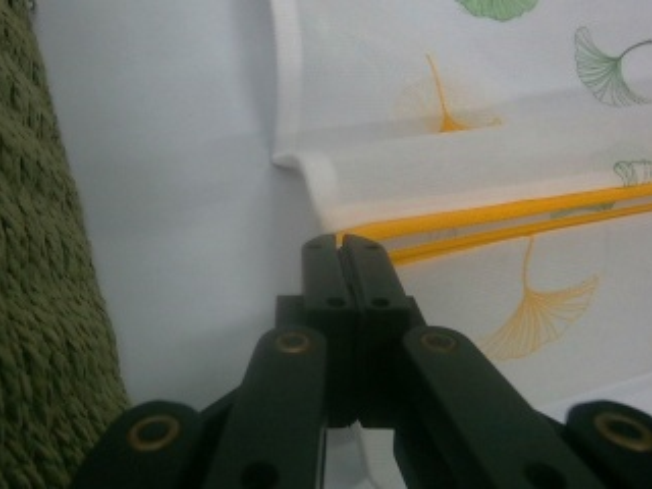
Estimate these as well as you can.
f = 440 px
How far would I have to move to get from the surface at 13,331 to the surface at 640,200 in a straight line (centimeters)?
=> That's roughly 27.5 centimeters.
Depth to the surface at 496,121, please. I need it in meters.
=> I'd estimate 0.223 meters.
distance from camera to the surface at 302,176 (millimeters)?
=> It's 183 millimeters away.
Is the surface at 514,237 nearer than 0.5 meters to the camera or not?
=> yes
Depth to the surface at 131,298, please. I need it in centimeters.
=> About 16.0 centimeters from the camera.
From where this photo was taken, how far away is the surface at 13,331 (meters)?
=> Looks like 0.086 meters.
